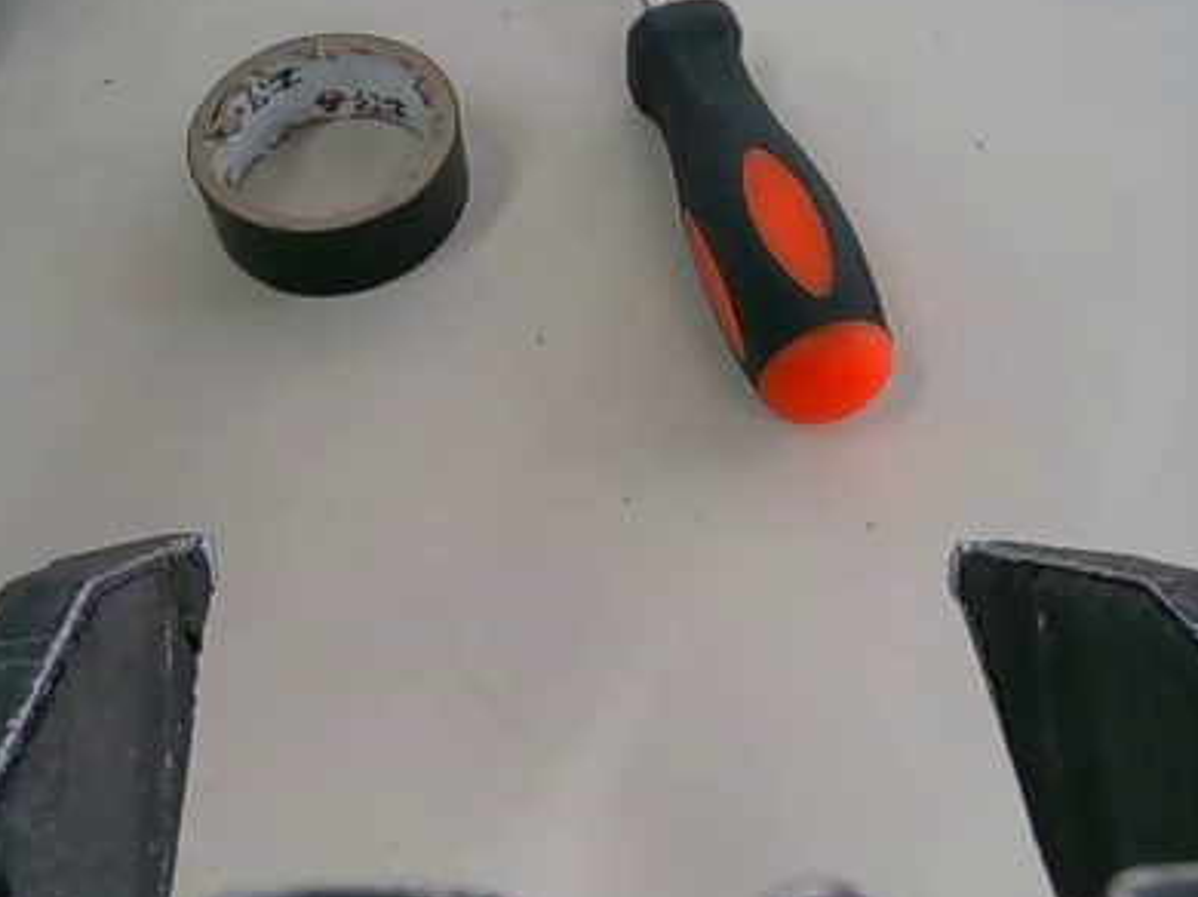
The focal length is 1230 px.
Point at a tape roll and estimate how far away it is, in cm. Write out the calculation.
Location: (321, 78)
Opposite edges: (209, 215), (457, 108)
Apparent size = √((457 − 209)² + (215 − 108)²) = 270 px
Actual size ≈ 5.0 cm
Distance from the camera = focal length × actual size ÷ apparent size = 1230 × 5.0 ÷ 270 = 22.8 cm
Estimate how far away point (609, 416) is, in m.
0.22
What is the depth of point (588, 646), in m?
0.20
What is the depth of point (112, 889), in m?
0.07
